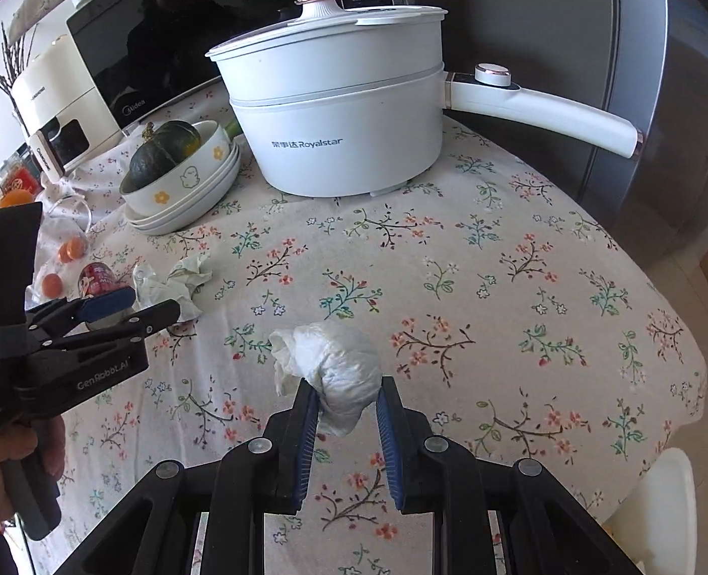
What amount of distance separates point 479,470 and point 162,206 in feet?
1.176

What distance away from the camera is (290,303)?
240mm

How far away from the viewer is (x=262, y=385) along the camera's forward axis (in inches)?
7.93

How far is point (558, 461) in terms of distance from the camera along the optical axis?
13.6 cm

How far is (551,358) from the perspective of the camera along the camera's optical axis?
0.579 ft

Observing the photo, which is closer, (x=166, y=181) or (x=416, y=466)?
(x=416, y=466)

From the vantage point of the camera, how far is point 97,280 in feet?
0.804

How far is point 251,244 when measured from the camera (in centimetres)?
28.9

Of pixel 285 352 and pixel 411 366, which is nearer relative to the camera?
pixel 285 352

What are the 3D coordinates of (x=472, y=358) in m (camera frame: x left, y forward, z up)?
(-0.078, 0.189, -0.045)

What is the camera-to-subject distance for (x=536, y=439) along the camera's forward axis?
0.148m

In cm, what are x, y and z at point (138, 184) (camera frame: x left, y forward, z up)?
(25.3, 28.7, 12.7)

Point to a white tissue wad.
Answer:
(336,371)

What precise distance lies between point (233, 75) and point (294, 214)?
15.0cm

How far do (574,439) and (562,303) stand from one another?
0.103 meters

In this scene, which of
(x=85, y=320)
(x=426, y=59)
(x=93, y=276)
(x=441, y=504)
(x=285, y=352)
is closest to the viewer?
(x=441, y=504)

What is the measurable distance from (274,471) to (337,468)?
112 mm

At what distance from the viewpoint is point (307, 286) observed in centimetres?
24.7
